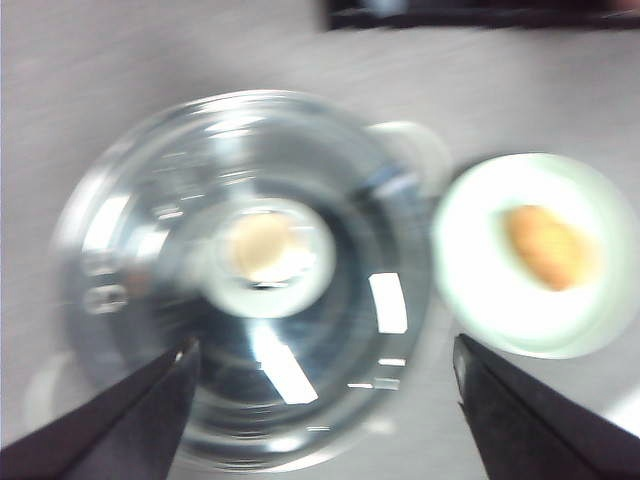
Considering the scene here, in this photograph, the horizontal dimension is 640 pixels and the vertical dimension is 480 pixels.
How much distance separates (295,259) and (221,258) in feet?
0.128

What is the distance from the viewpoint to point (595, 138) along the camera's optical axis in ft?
1.715

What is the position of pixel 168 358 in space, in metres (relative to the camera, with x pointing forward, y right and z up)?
(0.111, -0.040, -0.029)

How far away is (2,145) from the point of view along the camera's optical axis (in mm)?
428

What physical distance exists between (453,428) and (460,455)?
0.024 m

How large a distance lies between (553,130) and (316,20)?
0.962ft

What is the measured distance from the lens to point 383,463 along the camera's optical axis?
414 millimetres

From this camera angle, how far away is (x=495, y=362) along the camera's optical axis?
0.108 meters

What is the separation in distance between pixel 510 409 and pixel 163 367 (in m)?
0.077

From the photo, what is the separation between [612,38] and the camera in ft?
1.827

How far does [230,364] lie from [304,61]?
32.2 centimetres

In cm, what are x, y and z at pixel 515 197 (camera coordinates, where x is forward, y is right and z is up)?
(49.2, 19.7, 4.5)

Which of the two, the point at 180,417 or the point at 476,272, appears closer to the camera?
the point at 180,417

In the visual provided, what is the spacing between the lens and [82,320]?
0.280m

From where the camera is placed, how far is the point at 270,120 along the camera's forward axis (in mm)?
327

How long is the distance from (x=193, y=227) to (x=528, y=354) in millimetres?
335

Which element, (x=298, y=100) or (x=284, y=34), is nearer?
(x=298, y=100)

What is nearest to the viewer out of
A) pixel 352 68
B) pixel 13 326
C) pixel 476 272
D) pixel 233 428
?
pixel 233 428

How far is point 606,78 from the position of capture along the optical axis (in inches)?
21.38

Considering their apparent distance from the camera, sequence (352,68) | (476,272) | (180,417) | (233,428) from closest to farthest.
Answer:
(180,417) < (233,428) < (476,272) < (352,68)

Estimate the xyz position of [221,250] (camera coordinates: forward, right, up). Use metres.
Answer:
(0.240, -0.059, -0.006)

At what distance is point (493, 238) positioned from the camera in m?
0.478

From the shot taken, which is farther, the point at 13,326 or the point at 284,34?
the point at 284,34
